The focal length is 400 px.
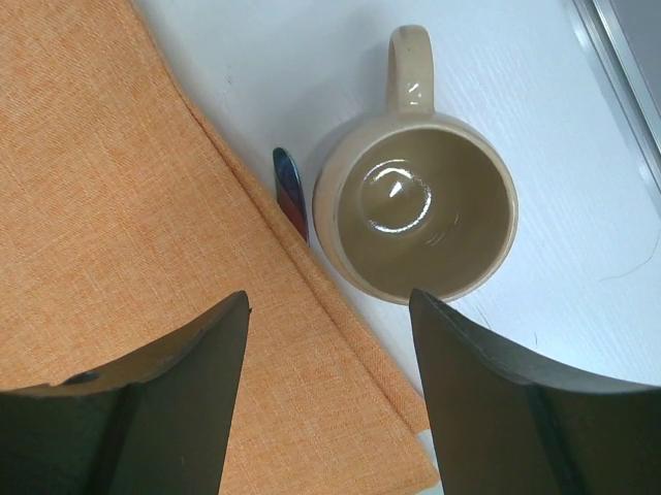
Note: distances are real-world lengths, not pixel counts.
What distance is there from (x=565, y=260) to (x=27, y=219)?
1.185ft

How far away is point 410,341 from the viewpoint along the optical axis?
28.9 centimetres

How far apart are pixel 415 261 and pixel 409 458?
6.39 inches

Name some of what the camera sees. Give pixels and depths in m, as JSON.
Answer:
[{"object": "beige mug", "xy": [413, 206], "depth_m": 0.256}]

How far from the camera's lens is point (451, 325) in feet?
0.350

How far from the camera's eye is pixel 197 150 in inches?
9.18

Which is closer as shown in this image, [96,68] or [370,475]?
[96,68]

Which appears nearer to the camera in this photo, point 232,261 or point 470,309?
point 232,261

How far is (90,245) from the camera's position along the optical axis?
26.6 cm

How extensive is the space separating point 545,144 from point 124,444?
0.903ft

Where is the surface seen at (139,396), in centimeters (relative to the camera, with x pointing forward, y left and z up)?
(6.6, 3.2, -2.4)

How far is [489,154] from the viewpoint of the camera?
0.589 ft

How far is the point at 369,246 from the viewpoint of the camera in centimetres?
24.9

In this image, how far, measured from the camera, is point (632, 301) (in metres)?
0.283

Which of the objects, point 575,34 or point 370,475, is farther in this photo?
point 370,475

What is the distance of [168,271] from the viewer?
0.887 ft

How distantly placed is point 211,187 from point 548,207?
218 millimetres

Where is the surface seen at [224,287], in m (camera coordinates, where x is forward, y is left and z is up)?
(0.270, 0.072, -0.023)
